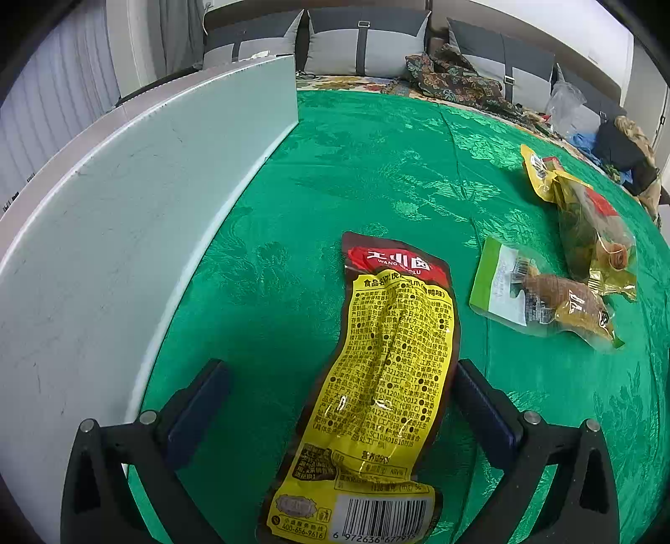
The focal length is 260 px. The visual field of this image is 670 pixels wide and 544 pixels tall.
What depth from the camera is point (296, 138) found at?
254 millimetres

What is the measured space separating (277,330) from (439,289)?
3.28 inches

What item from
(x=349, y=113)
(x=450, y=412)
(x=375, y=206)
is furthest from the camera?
(x=349, y=113)

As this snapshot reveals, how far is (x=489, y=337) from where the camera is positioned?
118 millimetres

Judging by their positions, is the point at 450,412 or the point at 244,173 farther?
the point at 244,173

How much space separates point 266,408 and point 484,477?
10.4cm

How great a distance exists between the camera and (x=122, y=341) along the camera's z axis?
8.8 centimetres

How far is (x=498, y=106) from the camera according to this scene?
0.606 m

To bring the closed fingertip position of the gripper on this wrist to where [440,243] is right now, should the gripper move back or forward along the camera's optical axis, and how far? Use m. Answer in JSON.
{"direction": "forward", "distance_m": 0.026}

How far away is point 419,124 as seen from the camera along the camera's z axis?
289mm

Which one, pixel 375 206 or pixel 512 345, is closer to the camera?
pixel 512 345

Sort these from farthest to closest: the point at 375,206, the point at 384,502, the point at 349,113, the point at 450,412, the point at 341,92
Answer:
the point at 341,92 > the point at 349,113 > the point at 375,206 > the point at 450,412 > the point at 384,502

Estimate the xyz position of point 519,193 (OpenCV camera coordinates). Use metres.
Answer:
(0.185, -0.095, 0.201)

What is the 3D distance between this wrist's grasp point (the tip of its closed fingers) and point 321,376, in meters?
0.023

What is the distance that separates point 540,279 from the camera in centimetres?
12.3

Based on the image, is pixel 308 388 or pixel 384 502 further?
pixel 308 388

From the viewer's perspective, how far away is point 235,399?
4.03 inches

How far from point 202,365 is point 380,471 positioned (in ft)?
0.311

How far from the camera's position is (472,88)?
23.98 inches

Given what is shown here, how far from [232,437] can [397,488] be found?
7.2 cm

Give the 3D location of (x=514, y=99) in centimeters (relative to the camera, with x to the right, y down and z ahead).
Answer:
(78.1, -82.7, 70.3)

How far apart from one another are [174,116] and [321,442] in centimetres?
16.9

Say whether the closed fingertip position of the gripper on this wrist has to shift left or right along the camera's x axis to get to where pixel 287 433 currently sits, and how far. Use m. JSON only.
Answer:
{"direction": "left", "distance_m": 0.021}

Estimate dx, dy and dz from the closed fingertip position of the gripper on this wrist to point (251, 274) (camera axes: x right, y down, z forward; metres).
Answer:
(-0.049, -0.042, 0.012)

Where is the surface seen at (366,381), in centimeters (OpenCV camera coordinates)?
(1.2, 3.9, 10.1)

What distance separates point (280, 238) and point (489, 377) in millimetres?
144

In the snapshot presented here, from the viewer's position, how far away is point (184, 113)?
0.320ft
